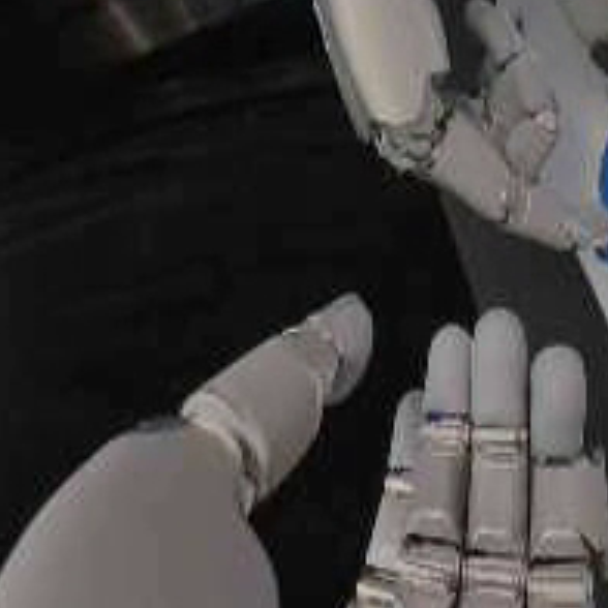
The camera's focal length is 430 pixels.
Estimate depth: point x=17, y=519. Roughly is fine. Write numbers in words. Sixty-two centimetres.
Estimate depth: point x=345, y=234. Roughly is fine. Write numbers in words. One hundred centimetres.
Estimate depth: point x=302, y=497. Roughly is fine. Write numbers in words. Sixty centimetres.
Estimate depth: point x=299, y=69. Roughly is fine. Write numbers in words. One hundred forty-two centimetres.
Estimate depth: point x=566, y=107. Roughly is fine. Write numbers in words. Twenty-six centimetres.
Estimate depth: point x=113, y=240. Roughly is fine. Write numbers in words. One hundred seven centimetres.
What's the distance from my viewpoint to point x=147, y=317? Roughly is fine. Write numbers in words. Eighty-nine centimetres.
